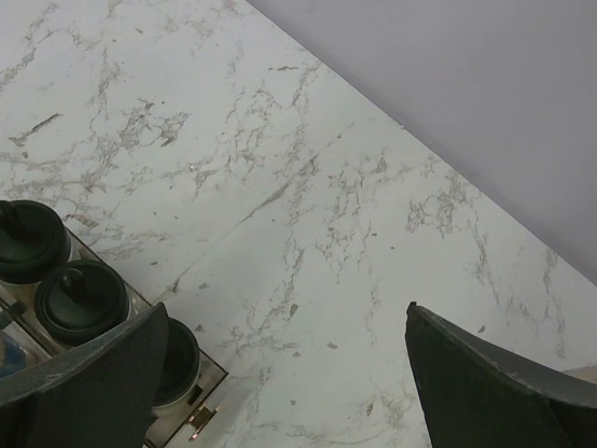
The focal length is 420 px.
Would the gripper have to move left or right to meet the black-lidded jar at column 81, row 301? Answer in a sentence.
With the gripper as reference, the black-lidded jar at column 81, row 301 sits to the left.
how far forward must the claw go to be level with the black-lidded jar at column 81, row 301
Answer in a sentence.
Along where the gripper points, the separation between its tips and the black-lidded jar at column 81, row 301 is 9.1 centimeters.
